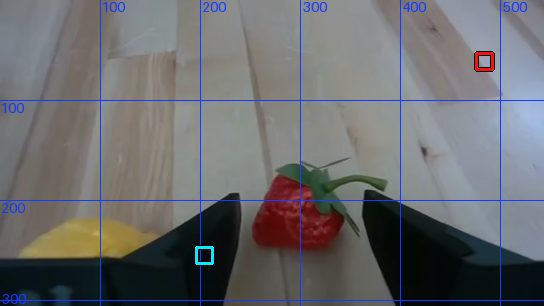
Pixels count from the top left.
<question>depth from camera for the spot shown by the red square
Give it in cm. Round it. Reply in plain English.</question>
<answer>Maybe 16 cm.</answer>
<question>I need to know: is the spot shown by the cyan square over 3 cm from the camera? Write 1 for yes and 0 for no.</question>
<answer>1</answer>
